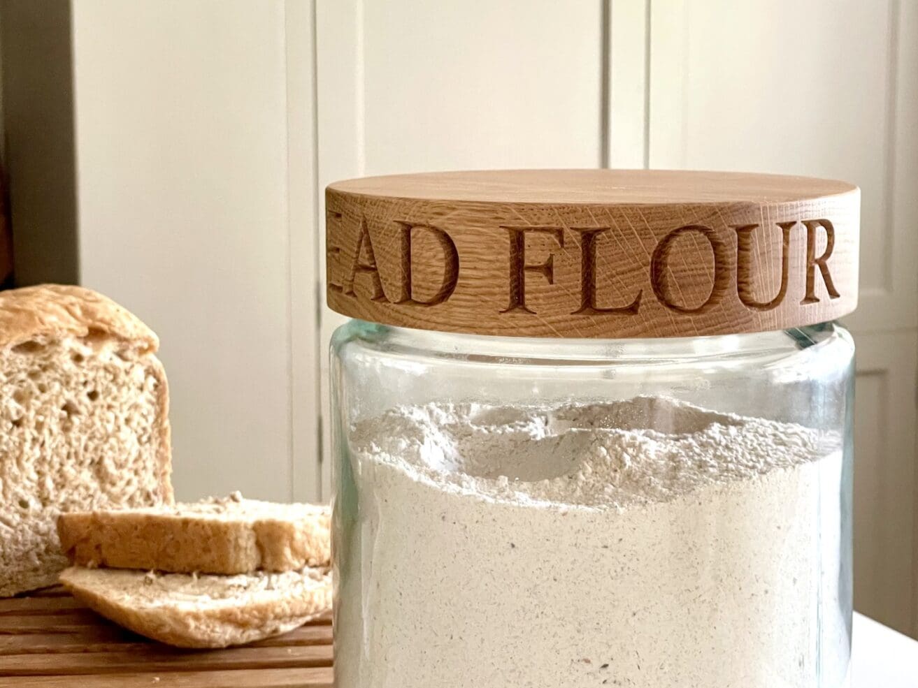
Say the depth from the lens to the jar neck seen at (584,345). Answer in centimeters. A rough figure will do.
40cm
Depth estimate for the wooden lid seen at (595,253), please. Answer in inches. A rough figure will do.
15in
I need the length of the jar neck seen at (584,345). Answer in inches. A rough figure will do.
4in
